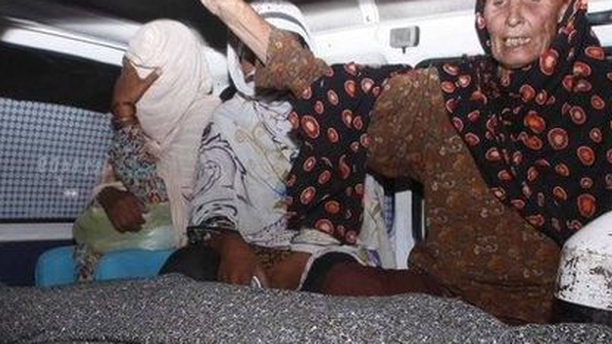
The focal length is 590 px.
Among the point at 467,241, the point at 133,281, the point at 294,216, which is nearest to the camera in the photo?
the point at 133,281

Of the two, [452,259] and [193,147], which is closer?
[452,259]

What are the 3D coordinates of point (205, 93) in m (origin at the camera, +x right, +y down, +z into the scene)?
(-0.51, -0.40, 3.01)

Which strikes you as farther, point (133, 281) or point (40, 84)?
point (40, 84)

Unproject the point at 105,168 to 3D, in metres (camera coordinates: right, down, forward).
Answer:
(-1.04, -0.02, 3.05)

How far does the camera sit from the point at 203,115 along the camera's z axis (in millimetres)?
2945

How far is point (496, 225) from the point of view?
201 cm

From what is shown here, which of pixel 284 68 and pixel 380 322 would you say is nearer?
pixel 380 322

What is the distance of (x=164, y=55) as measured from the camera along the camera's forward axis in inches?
107

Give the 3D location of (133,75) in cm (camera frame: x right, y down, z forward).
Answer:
(-82, -46, 282)

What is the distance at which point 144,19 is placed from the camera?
113 inches

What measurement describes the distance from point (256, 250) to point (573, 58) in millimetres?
1348

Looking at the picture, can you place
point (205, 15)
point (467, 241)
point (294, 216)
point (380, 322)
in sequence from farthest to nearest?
point (205, 15) → point (294, 216) → point (467, 241) → point (380, 322)

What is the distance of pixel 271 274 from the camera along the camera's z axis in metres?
2.25

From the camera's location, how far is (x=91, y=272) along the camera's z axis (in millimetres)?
2703

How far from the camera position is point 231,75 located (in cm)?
274

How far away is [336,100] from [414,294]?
104 centimetres

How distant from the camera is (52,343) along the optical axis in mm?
1275

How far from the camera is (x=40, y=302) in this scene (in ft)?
4.76

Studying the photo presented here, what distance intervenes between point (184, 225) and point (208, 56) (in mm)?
888

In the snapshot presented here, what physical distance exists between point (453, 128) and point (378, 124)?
27 cm

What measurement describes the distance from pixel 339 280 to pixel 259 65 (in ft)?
2.82

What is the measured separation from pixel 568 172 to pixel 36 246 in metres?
2.39
